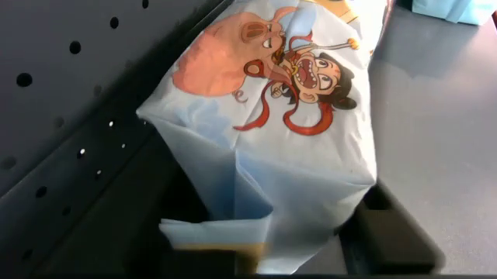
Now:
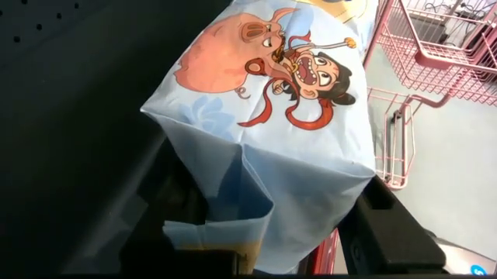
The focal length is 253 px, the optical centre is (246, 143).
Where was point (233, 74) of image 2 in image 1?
moved
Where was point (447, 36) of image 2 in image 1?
out of view
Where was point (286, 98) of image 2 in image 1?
moved
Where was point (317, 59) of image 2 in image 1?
moved
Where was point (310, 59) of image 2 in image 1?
moved
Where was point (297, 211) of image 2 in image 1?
moved
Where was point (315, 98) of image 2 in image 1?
moved
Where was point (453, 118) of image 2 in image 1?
out of view
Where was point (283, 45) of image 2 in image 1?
moved
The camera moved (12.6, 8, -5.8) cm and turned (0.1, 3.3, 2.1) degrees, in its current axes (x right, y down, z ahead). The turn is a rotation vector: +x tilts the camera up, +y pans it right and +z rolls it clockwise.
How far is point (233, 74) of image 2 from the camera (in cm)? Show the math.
Same point in image 1: it moved, so can't triangulate
Depth ~ 8.6 cm
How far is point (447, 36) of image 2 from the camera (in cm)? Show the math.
Same point in image 1: out of view, so can't triangulate
Depth ~ 121.1 cm
